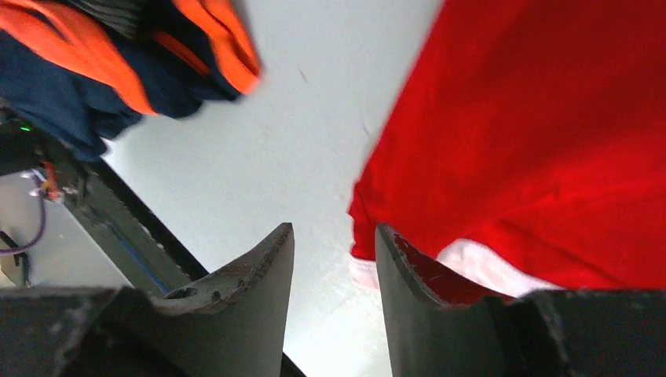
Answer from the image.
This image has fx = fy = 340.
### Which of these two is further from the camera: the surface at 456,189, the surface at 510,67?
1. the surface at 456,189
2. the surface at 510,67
1. the surface at 456,189

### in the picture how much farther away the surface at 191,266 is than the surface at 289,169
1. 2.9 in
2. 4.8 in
2. 4.8 in

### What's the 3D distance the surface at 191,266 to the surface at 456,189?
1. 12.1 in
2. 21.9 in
1. 12.1 in

